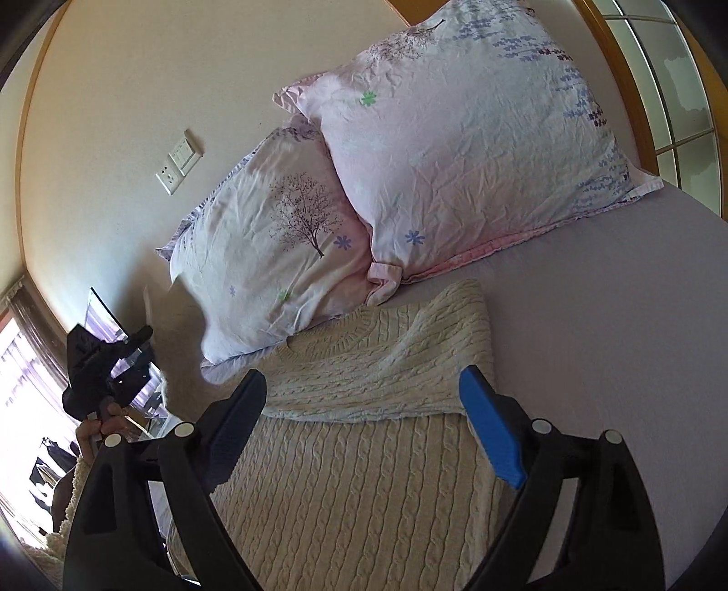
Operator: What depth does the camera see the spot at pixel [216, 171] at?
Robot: 52.5cm.
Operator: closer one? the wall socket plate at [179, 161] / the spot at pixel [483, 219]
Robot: The spot at pixel [483, 219].
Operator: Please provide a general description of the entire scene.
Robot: The photograph shows a bed with a plain, pale purple-grey surface, on which a beige cable-knit sweater is spread out in front of two patterned pillows. A hand holding a black device appears at the left, near a bright curtained window, and the dark jaws of a gripper frame the lower part of the view. The wall behind the bed is plain and light-coloured, and a wood-framed panel of frosted panes stands at the upper right.
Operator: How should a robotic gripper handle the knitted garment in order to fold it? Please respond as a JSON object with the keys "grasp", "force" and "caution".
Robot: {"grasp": "Pinch a sleeve or an edge of the fabric between the jaws", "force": "gentle", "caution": "Move slowly and avoid snagging or stretching the knit"}
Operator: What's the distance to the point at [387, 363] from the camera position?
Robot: 29.1cm.
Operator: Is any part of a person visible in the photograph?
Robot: Yes, a person's hand is visible at the left side of the photograph.
